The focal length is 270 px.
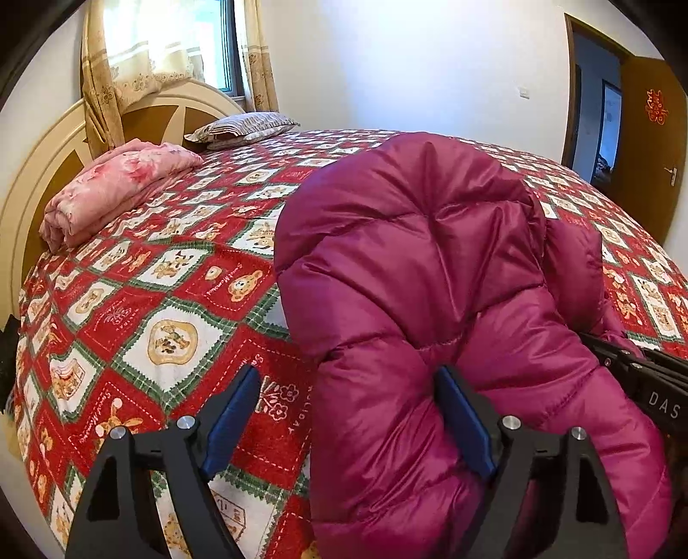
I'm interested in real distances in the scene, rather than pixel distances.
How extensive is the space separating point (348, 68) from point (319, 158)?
175.3 centimetres

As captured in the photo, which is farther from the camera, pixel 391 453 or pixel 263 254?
pixel 263 254

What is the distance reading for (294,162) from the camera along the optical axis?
0.593m

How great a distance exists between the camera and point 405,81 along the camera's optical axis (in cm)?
154.4

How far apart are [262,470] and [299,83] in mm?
2497

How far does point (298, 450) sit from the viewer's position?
12.7cm

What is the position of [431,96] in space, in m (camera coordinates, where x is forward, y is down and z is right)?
(1.573, -1.582, 0.677)

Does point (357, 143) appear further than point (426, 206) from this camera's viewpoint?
Yes

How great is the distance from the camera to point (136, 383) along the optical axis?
143 mm

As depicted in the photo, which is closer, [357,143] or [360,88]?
[357,143]

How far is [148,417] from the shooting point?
126 mm

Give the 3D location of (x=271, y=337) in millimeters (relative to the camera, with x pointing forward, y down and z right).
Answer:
(189, 31, -55)

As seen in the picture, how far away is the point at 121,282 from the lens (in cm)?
24.1

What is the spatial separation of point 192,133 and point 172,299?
1.404m

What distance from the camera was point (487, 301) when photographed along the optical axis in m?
0.119

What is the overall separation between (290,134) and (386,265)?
143.3 cm

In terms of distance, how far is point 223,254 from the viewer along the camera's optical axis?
0.900 feet

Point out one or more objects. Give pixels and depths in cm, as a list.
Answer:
- magenta puffer jacket (429, 267): 11.8 cm
